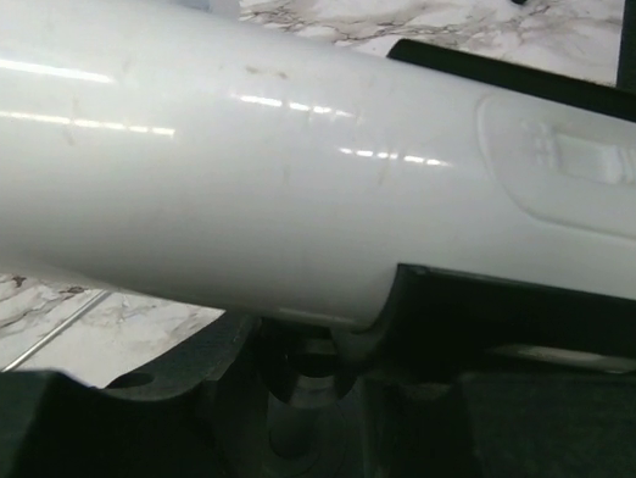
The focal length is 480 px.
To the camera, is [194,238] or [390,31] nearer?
[194,238]

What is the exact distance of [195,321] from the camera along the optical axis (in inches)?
10.16

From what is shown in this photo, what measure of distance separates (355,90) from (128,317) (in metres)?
0.232

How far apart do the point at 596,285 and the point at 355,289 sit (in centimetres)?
3.1

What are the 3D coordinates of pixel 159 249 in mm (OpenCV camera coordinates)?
(-20, 1, 62)

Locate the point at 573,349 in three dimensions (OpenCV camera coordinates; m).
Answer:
(0.035, 0.015, 0.063)

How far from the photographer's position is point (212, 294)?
67 mm

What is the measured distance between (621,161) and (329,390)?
7.7 centimetres

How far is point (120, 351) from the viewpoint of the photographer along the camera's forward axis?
0.247 metres

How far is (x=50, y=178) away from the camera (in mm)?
59

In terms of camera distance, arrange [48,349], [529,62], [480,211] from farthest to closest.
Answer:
[529,62] > [48,349] > [480,211]

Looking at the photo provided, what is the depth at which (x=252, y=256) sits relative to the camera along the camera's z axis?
61 mm

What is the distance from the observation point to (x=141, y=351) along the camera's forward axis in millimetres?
248

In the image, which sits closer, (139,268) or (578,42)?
(139,268)

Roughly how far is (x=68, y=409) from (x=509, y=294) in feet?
0.155

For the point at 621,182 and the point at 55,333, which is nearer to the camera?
the point at 621,182

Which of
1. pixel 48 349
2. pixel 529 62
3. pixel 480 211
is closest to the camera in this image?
pixel 480 211

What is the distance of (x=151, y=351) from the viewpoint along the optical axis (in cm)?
24.8

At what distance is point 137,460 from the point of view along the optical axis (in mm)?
38

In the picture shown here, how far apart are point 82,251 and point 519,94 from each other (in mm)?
63

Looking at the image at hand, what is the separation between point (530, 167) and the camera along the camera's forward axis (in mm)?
59

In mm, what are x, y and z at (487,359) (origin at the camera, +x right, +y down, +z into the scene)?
(23, 17, 65)

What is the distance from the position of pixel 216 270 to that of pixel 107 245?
0.56 inches
